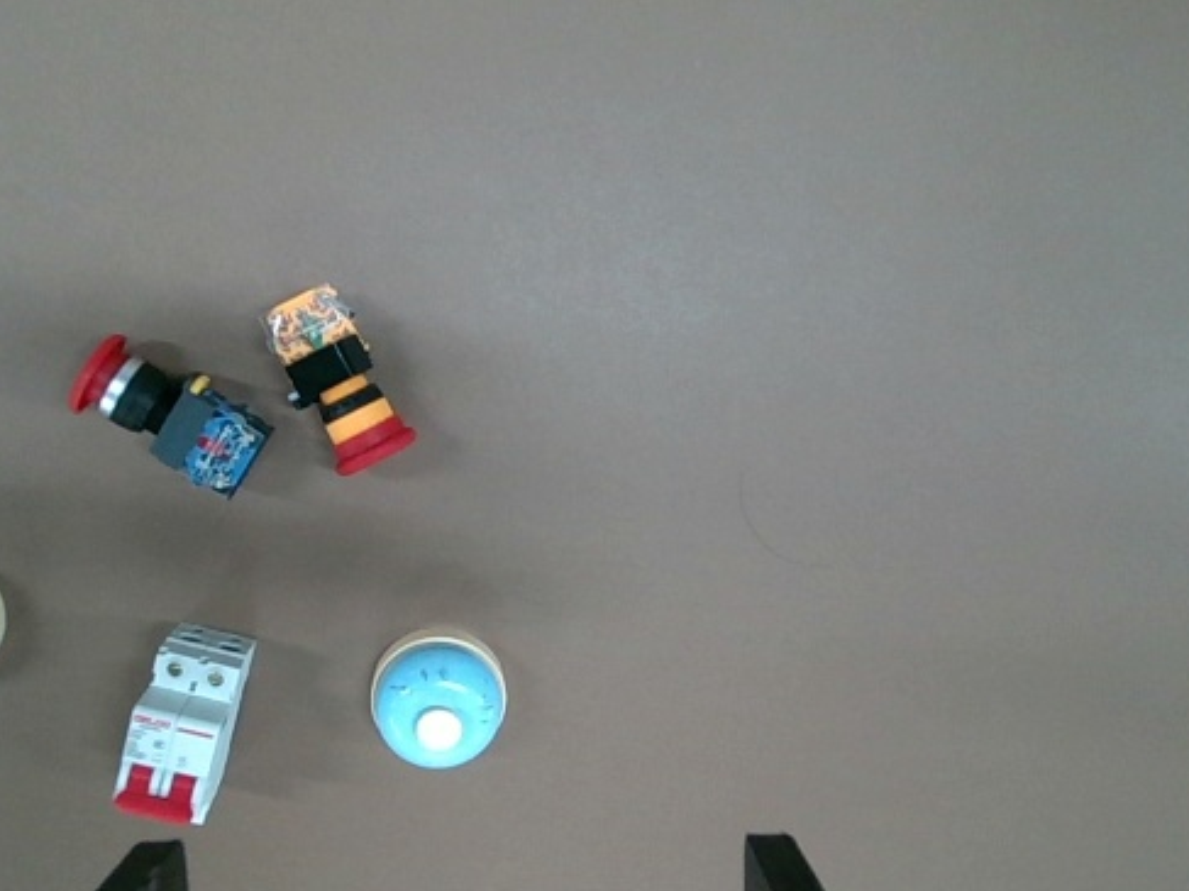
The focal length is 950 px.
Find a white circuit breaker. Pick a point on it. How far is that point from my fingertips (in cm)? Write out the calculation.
Where the fingertips would meet: at (465, 852), depth ~ 16.4 cm
White circuit breaker: at (184, 718), depth ~ 38.5 cm
Forward = object depth - fingertip depth = 38.5 - 16.4 = 22.1 cm
Right of the fingertips ~ -13.0 cm
Down from the fingertips ~ 2.6 cm
Total distance = sqrt(forward**2 + right**2 + down**2) = sqrt(22.1**2 + (-13.0)**2 + 2.6**2) = 25.8 cm
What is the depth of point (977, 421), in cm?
45.2
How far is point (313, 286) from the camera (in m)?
0.412
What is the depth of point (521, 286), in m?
0.419
